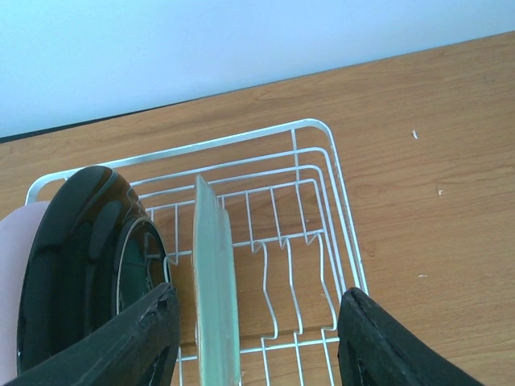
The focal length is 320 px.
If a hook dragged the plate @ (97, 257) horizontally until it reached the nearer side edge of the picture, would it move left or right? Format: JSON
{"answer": "left"}
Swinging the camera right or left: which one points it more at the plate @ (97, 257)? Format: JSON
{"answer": "left"}
